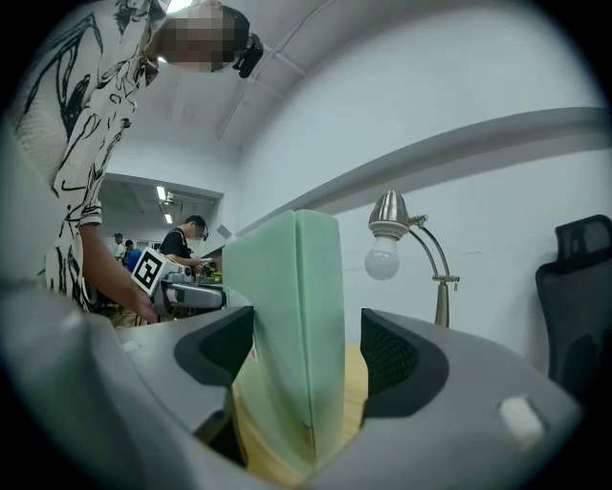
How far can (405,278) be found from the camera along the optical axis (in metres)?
0.61

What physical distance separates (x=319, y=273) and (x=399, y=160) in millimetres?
794

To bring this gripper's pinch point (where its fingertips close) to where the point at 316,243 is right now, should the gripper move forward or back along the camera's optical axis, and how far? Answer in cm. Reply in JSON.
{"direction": "back", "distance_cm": 2.9}

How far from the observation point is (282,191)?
1.13 metres

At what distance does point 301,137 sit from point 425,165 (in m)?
0.90

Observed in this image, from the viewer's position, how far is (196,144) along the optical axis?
1.69m

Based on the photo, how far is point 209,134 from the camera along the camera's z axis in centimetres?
183.7

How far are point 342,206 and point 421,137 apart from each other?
0.56 meters

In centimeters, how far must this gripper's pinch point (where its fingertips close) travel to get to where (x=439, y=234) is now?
72.9

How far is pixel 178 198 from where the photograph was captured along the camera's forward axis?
10.012 ft

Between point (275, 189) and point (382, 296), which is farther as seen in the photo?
point (275, 189)

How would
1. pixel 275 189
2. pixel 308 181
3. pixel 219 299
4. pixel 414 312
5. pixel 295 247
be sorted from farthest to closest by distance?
pixel 275 189 → pixel 308 181 → pixel 414 312 → pixel 219 299 → pixel 295 247

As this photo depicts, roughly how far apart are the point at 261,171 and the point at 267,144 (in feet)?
1.10

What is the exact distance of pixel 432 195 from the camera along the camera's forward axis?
532mm

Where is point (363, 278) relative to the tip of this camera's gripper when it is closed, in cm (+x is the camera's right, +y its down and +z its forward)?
(32.8, 15.8, 65.5)

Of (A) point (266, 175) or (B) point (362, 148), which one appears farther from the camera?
(A) point (266, 175)

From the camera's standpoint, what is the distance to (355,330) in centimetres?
76.1

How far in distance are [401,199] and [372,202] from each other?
0.64 meters

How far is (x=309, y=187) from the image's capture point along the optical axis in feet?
2.98

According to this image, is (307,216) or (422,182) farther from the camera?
(422,182)

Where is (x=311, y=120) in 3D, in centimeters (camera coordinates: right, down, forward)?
(3.8, -95.1, 94.8)

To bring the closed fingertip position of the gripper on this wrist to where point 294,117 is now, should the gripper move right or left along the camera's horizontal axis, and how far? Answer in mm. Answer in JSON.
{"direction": "left", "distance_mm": 110}

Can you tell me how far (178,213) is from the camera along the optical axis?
12.905ft

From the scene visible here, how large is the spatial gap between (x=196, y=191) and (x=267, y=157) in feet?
4.26

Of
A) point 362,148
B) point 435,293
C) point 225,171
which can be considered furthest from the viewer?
point 225,171

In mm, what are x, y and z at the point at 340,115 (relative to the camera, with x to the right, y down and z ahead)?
(224, -812, 751)

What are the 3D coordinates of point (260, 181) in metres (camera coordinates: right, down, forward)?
(-0.492, -0.633, 1.449)
